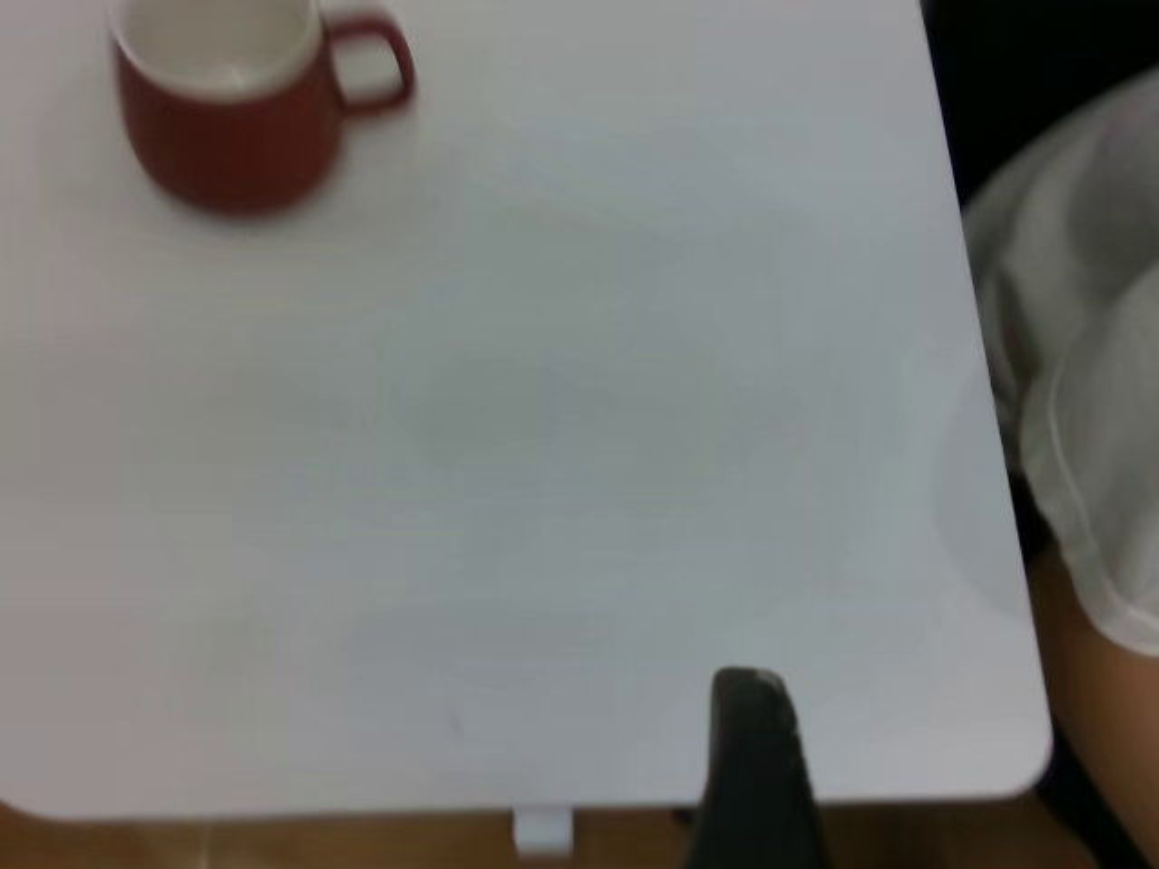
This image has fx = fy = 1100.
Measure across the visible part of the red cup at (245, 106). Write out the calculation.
True span ≈ 12.6 cm
Opposite edges: (122, 106), (402, 106)
Span in the image = 402 - 122 = 280 px
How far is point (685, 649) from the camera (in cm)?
45.6
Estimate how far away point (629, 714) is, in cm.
44.4
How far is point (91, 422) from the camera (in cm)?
45.4
